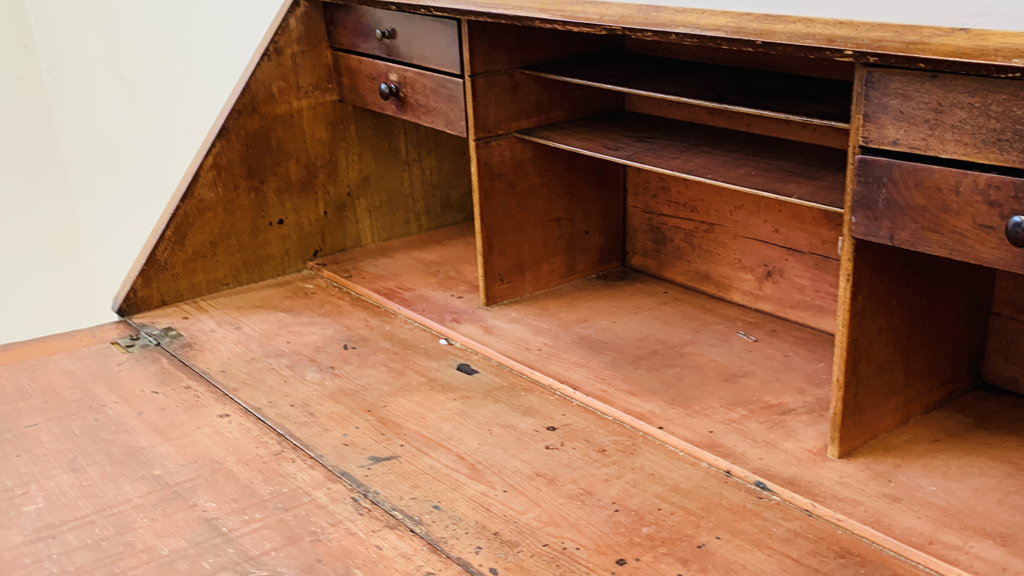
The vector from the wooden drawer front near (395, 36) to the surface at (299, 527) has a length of 0.74 m.
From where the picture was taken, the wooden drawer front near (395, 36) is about 1.79 m away.
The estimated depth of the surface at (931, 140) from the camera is 1.21 m.
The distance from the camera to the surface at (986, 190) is 1.19 m.
